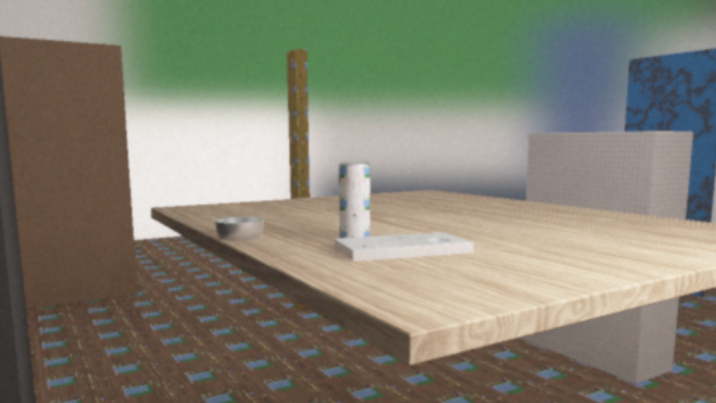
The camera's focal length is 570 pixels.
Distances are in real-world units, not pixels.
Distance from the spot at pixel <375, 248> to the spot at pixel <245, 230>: 0.27 m
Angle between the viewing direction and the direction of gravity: 84°
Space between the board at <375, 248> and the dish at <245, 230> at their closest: 0.16 m
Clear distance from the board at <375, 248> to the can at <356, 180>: 0.04 m
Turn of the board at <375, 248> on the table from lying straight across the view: 18°
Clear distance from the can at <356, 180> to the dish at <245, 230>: 0.14 m
